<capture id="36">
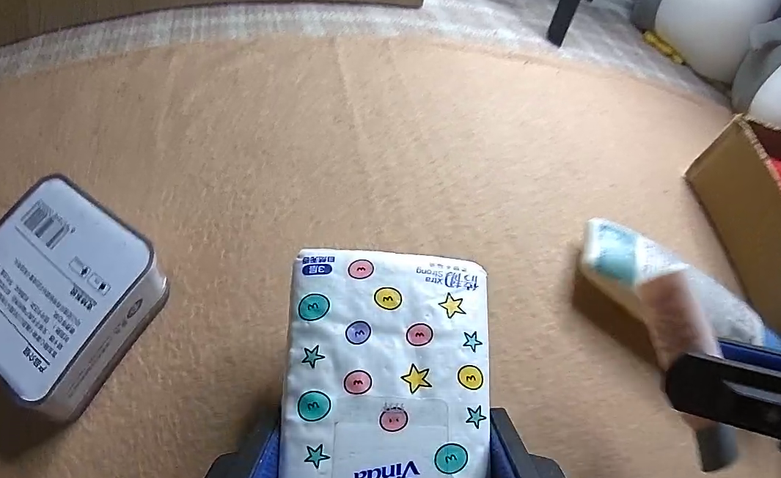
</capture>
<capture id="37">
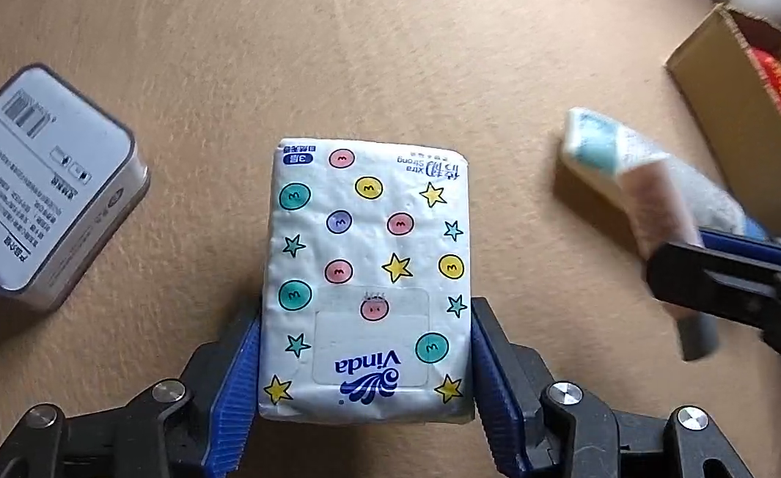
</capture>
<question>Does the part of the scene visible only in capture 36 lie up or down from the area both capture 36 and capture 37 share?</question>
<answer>up</answer>
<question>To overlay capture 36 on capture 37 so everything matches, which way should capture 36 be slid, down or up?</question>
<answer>up</answer>
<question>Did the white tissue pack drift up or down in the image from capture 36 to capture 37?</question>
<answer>up</answer>
